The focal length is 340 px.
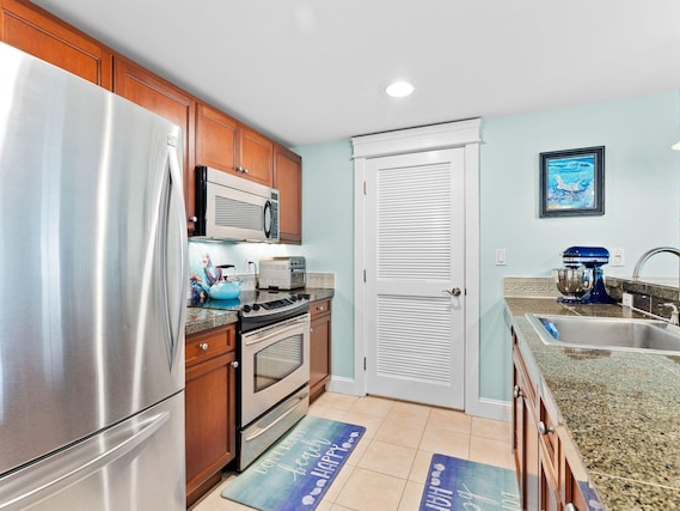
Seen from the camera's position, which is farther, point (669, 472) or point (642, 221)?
point (642, 221)

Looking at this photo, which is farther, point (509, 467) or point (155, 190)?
point (509, 467)

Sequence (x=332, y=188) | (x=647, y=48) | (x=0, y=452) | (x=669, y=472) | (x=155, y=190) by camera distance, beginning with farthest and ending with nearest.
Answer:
(x=332, y=188), (x=647, y=48), (x=155, y=190), (x=0, y=452), (x=669, y=472)

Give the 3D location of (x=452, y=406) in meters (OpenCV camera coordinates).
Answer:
(0.87, 1.16, 2.57)

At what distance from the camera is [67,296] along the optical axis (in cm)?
91

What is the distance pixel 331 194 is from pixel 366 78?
1.19 meters

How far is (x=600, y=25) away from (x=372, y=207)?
1.75m

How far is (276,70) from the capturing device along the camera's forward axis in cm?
188

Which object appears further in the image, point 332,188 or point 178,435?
point 332,188

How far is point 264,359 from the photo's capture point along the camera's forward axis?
2.02 meters

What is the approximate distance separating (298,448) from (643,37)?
2.83 meters

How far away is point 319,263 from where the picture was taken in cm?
307

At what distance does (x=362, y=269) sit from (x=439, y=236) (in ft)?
2.26

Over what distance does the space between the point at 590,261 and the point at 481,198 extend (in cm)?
82

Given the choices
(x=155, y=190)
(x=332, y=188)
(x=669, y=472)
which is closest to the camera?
(x=669, y=472)

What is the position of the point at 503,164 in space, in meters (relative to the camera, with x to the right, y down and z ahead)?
(1.21, -0.67, 2.46)

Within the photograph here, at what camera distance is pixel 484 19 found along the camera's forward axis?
1452 millimetres

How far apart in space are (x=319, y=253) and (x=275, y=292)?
1.85 ft

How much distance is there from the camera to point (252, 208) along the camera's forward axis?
7.95ft

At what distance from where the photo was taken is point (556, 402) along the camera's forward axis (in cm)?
66

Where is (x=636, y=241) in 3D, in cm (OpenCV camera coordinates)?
(194, -9, 216)

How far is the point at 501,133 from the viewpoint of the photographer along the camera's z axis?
2.47 metres

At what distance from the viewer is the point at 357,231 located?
288 cm
